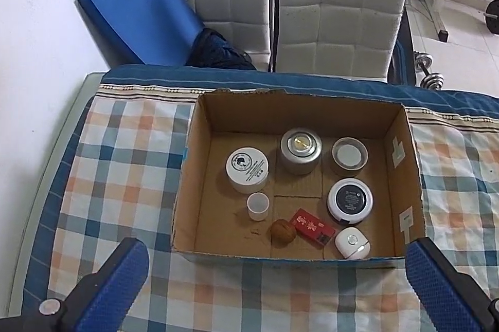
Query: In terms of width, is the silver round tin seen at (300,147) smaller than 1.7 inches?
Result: No.
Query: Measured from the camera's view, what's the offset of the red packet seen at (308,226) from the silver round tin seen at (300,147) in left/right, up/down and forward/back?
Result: Right 0.5 inches / down 4.9 inches / back 0.9 inches.
